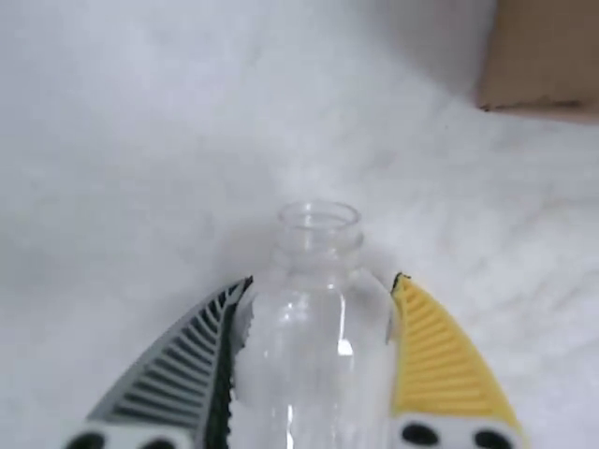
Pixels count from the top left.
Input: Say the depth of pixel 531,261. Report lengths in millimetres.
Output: 130 millimetres
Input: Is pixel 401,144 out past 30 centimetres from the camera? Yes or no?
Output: No
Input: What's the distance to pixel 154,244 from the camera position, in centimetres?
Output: 12.6 centimetres
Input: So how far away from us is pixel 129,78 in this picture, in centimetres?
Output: 11.6 centimetres
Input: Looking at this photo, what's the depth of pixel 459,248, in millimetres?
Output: 128 millimetres
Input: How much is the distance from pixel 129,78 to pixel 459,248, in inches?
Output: 4.2 inches
